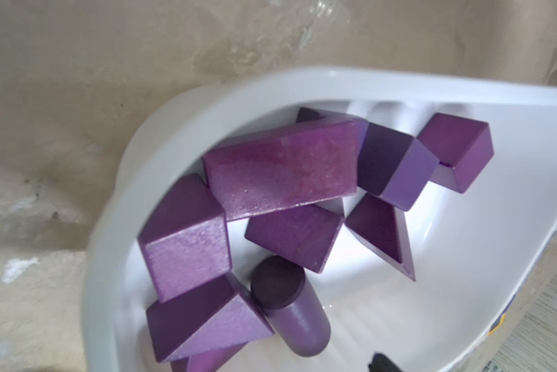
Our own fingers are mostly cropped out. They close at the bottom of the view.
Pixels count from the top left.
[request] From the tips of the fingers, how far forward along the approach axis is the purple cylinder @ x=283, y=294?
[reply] 4.0 centimeters.
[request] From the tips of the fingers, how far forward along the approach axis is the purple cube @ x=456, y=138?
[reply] 8.3 centimeters.
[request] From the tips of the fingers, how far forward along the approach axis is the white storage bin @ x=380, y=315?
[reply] 7.9 centimeters.
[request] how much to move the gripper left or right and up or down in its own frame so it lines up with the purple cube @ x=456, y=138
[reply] Right by 10.7 centimeters and up by 5.0 centimeters.
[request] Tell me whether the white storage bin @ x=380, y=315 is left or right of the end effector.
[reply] Right.
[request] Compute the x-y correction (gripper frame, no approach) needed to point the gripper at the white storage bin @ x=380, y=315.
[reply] Right by 9.0 centimeters and down by 6.3 centimeters.
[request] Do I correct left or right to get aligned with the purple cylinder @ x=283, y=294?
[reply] Right.
